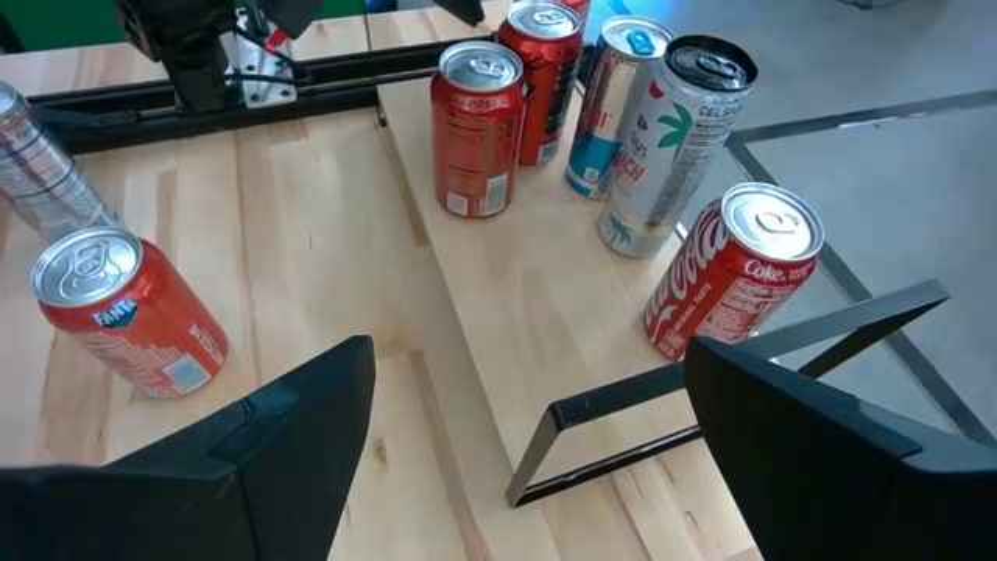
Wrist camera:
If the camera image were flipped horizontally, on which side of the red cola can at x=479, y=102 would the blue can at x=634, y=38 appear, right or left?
Left.
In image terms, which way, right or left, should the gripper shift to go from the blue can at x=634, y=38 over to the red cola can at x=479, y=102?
Left.
